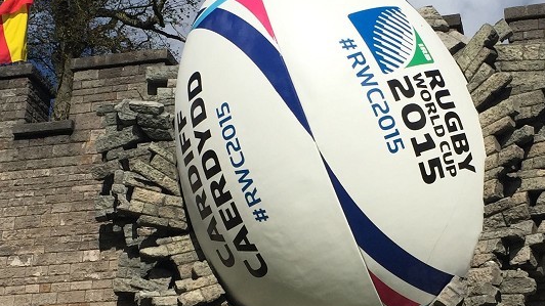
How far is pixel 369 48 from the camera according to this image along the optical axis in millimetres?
8281

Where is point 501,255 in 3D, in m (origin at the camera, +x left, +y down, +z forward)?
(-1.64, 0.74, 8.23)

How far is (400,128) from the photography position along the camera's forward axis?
8.05 meters

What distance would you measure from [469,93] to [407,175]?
1.19 meters

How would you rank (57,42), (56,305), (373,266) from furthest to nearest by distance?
1. (57,42)
2. (56,305)
3. (373,266)

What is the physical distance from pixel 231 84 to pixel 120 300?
220 centimetres

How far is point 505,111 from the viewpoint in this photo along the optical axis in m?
8.70

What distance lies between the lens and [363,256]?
781 centimetres

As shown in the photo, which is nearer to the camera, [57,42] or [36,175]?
[36,175]

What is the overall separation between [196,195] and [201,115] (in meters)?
0.60

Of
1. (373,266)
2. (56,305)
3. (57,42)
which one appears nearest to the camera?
(373,266)

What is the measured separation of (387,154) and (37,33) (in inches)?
442

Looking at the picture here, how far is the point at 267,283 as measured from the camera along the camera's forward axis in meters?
8.24

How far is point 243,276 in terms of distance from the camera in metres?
8.40

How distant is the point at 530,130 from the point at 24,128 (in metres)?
4.49

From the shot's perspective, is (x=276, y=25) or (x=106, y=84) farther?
(x=106, y=84)

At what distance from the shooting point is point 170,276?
29.6 feet

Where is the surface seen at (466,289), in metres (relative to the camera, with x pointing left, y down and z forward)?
(-1.36, 0.96, 8.07)

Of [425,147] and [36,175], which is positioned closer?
[425,147]

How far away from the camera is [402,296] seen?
26.0 feet

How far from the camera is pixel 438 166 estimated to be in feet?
26.5

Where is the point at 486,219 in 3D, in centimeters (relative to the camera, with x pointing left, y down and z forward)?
(-155, 48, 833)

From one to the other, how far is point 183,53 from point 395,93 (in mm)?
1821
